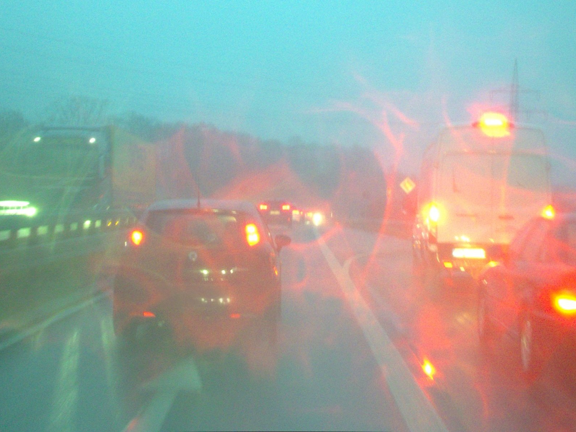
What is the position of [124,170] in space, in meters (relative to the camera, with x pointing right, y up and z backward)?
(-1.46, 0.40, -11.01)

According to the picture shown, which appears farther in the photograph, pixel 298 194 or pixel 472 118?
pixel 298 194

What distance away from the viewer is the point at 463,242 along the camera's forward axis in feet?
62.0

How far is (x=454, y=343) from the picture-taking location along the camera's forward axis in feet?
62.1

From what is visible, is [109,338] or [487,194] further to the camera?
[487,194]

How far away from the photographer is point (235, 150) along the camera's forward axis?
11.1m

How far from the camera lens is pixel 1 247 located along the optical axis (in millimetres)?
16521

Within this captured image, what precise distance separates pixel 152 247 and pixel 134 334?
2.58 feet

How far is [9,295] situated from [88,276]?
4641mm

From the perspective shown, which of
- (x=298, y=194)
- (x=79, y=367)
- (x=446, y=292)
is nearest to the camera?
(x=79, y=367)

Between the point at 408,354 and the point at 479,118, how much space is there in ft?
26.5

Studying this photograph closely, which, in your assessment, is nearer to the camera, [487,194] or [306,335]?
[306,335]

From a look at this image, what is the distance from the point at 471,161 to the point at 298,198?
4184 cm

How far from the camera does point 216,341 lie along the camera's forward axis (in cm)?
1106

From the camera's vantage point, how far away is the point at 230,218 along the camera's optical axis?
11500mm

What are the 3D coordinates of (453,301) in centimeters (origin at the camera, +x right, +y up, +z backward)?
(254, -130, -1896)

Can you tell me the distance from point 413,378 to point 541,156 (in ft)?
30.8

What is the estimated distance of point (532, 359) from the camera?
9029 mm

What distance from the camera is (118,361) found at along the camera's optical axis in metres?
11.0

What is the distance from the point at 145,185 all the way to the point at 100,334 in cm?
140

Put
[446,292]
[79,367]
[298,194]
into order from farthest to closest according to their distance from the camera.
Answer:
[298,194] > [446,292] > [79,367]

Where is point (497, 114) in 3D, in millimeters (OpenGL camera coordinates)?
(3217, 1546, -18967)

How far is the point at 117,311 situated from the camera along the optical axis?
11113mm
